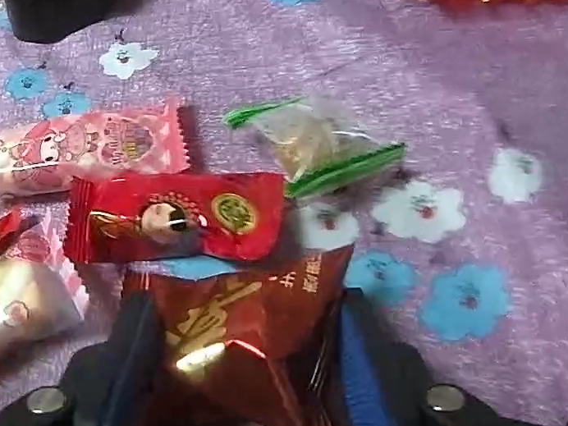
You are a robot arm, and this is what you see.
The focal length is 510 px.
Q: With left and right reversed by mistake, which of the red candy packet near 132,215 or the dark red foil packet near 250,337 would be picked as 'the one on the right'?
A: the red candy packet
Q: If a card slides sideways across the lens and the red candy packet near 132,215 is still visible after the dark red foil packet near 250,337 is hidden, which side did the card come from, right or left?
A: right
